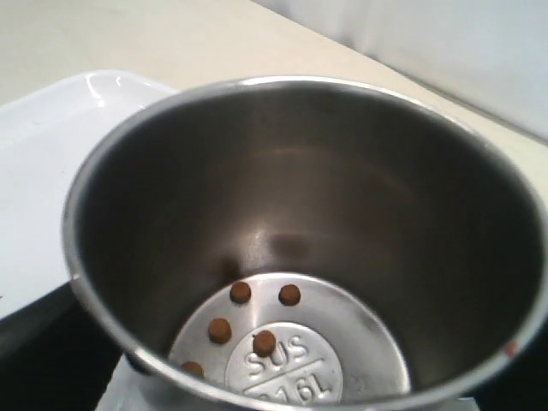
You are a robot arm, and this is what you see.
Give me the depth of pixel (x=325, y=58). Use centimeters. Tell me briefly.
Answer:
In this image, the depth of pixel (x=325, y=58) is roughly 37.8 centimeters.
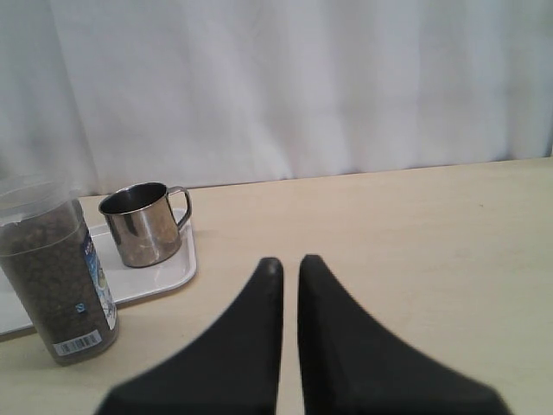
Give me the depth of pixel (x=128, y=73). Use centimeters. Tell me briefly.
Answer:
In this image, the depth of pixel (x=128, y=73) is roughly 70.9 centimeters.
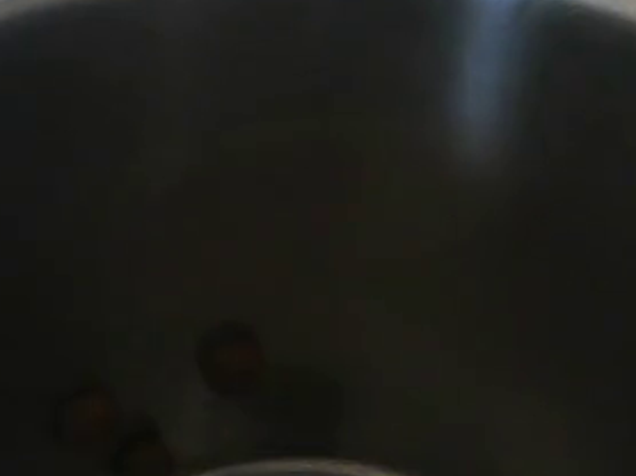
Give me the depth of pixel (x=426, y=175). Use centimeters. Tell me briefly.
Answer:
In this image, the depth of pixel (x=426, y=175) is roughly 13.2 centimeters.
